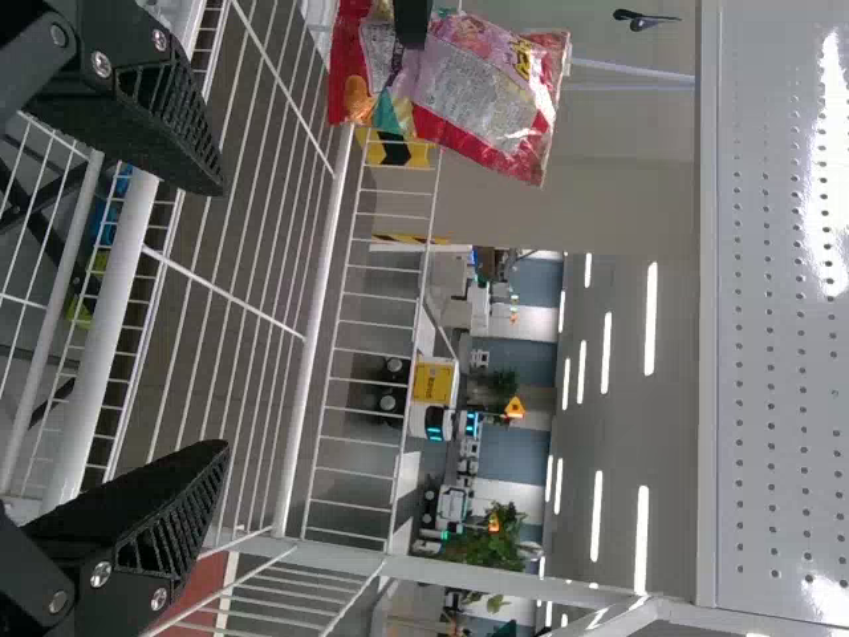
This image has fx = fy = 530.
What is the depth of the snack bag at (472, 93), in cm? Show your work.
True size ≈ 20.6 cm
Edges: (331, 68), (557, 109)
Apparent size = √((557 − 331)² + (109 − 68)²) = 230 px
Depth = focal length × true size / apparent size = 530 × 20.6 / 230 = 47.5 cm
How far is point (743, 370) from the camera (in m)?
0.437
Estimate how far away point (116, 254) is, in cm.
23.5
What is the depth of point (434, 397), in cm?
470.3
